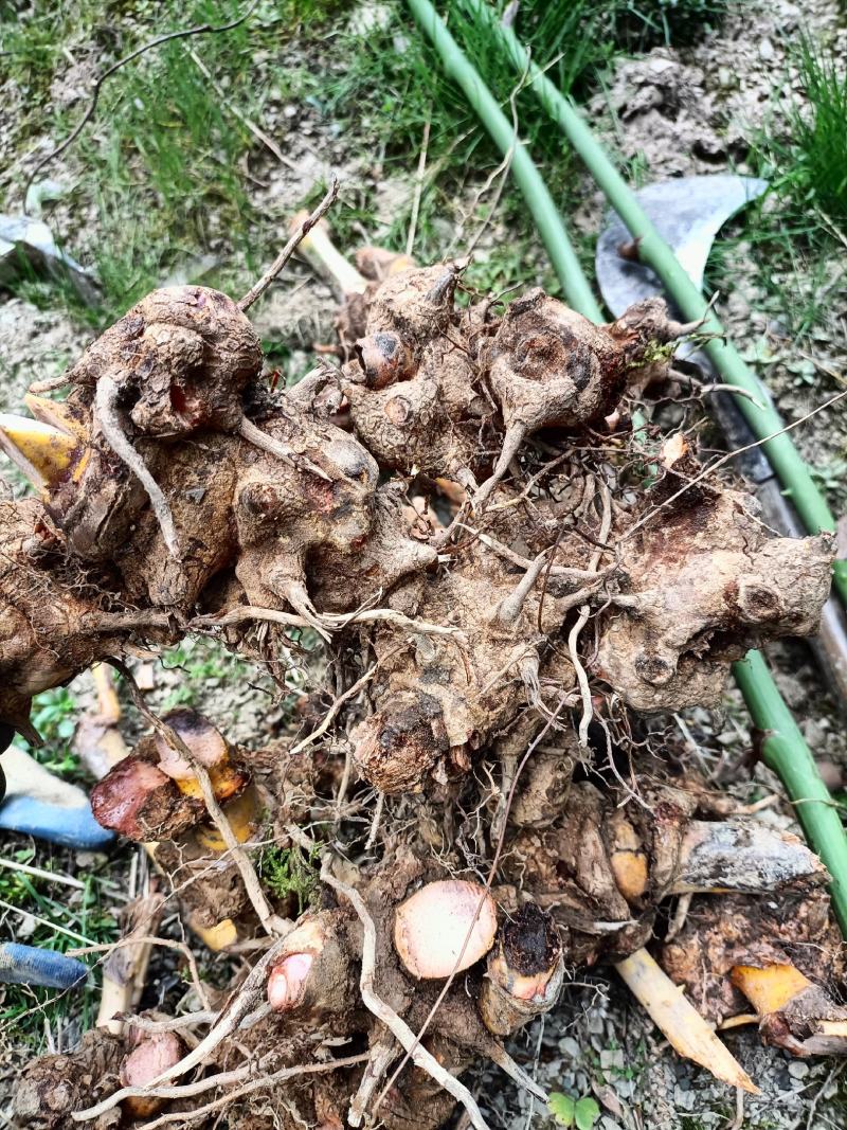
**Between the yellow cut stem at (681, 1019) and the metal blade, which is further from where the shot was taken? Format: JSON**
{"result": "metal blade"}

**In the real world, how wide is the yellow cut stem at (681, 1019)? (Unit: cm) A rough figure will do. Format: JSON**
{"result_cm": 2}

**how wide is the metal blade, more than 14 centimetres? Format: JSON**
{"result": false}

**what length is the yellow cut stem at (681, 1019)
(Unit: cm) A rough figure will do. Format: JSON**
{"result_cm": 9}

